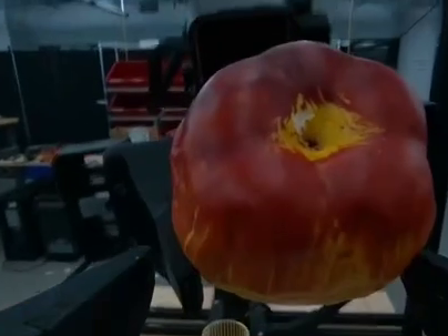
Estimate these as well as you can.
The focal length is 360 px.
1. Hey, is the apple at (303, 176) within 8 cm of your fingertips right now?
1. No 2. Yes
2
